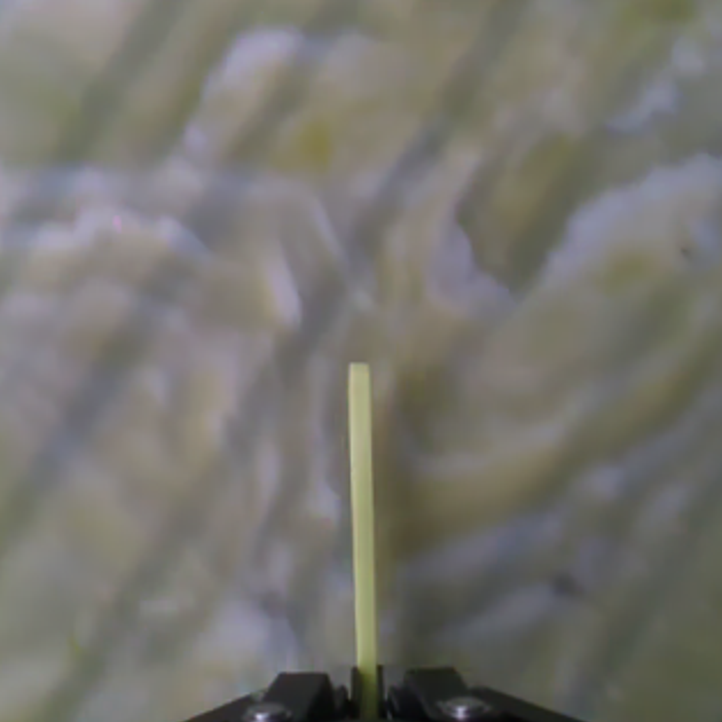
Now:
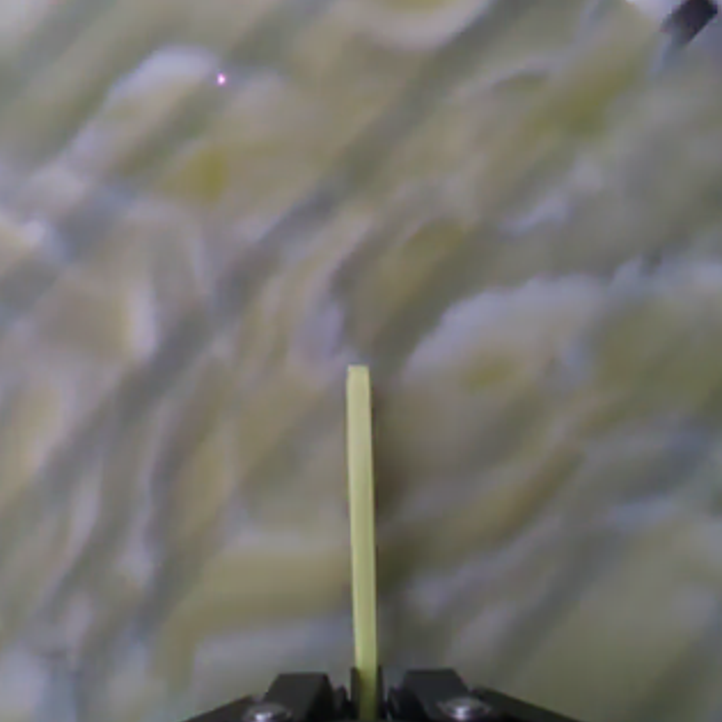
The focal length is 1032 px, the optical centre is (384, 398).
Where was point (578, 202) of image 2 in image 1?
[682, 82]
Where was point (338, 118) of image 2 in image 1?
[429, 50]
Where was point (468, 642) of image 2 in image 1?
[648, 524]
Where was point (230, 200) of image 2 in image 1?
[342, 154]
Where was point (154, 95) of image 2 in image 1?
[250, 67]
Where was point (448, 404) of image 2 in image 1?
[589, 309]
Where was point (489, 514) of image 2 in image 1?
[650, 407]
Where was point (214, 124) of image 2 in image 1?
[312, 84]
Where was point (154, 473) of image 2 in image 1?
[324, 428]
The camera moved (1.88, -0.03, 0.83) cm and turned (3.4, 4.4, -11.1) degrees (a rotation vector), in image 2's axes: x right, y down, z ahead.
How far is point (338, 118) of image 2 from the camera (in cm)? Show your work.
Same point in image 1: (429, 50)
Lens distortion: small
Corrected for the turn = (429, 50) rotated by (-3.4, -4.4, 11.1) degrees = (409, 125)
Parallax in x = 409 - 338 = 71 px
Pixels from centre = 409 - 384 = 25 px
Depth = (focal length × move right - pixels from centre × move ahead) / parallax = (1032 × 1.88 - 25 × 0.83) / 71 = (1940.16 - 20.75) / 71 = 1919.41 / 71 = 27.0 cm
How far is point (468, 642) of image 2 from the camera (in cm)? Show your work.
Same point in image 1: (648, 524)
Lens distortion: small
Corrected for the turn = (648, 524) rotated by (-3.4, -4.4, 11.1) degrees = (533, 625)
Parallax in x = 533 - 468 = 65 px
Pixels from centre = 533 - 384 = 149 px
Depth = (focal length × move right - pixels from centre × move ahead) / parallax = (1032 × 1.88 - 149 × 0.83) / 65 = (1940.16 - 123.67) / 65 = 1816.49 / 65 = 27.9 cm
